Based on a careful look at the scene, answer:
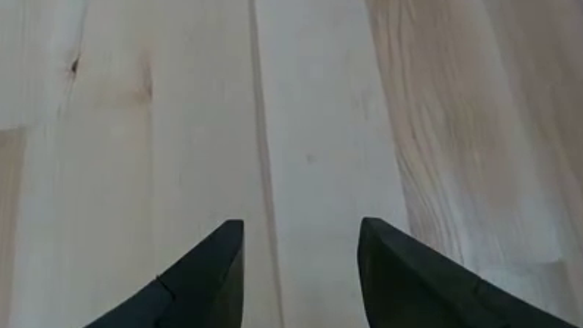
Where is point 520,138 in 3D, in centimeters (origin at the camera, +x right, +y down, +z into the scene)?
(7.7, -0.8, 16.6)

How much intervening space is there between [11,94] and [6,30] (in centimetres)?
3.5

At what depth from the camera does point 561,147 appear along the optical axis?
16.4 centimetres

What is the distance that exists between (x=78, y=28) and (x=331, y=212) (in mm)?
133

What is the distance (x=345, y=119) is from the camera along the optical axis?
0.173 metres

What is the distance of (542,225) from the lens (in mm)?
155

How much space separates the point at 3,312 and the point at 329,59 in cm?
14.7

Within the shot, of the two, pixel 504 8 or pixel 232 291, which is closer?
pixel 232 291

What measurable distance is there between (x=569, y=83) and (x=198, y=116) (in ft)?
0.433

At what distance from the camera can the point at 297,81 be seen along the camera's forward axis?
0.593 ft

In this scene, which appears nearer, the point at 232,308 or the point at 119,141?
the point at 232,308

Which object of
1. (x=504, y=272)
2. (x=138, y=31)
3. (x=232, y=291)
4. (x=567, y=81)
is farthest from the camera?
(x=138, y=31)

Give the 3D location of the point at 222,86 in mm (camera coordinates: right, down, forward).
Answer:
(-27, -30, 182)

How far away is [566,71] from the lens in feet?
0.571

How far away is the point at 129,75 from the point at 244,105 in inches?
1.96

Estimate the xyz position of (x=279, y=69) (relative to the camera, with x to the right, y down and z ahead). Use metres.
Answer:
(-0.005, -0.036, 0.183)

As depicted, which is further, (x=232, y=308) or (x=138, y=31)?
(x=138, y=31)

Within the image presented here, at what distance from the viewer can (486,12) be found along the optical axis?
7.30 inches

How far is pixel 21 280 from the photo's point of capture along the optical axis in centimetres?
16.0

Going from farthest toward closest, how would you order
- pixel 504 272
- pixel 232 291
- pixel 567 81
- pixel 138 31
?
pixel 138 31 → pixel 567 81 → pixel 504 272 → pixel 232 291

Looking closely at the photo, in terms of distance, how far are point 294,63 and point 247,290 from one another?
86 millimetres

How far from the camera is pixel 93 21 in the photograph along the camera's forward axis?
199mm

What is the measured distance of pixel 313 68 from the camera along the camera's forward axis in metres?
0.182
